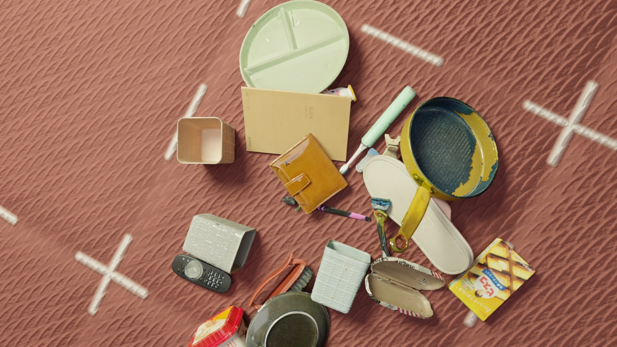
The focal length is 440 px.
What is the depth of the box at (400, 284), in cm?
83.2
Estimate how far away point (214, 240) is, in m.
0.86
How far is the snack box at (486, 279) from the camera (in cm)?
85.7
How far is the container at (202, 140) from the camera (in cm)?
89.5
